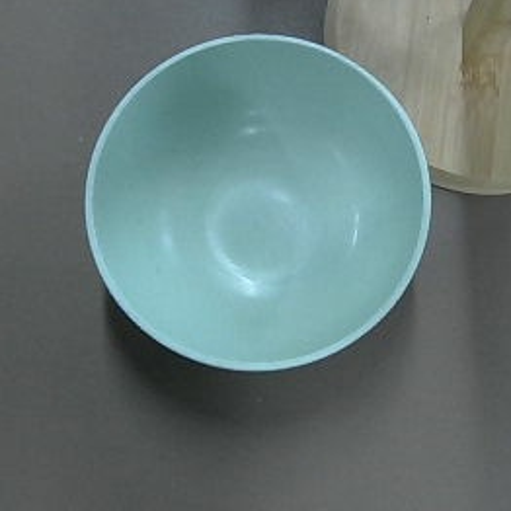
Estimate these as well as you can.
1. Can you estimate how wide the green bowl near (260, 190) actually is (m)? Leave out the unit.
0.133
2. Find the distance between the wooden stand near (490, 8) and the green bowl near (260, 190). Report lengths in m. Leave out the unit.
0.126
